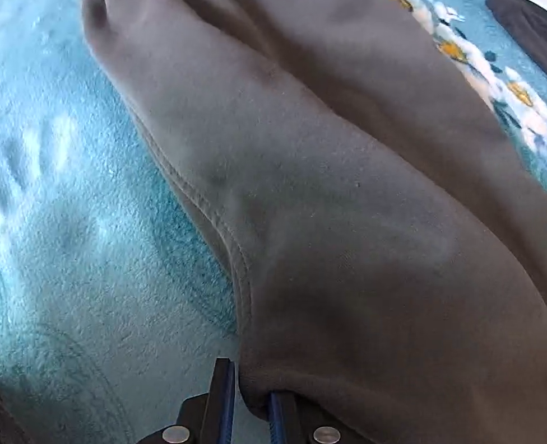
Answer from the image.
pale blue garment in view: NO
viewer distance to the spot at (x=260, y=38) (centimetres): 17.5
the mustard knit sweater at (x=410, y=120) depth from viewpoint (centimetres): not in the image
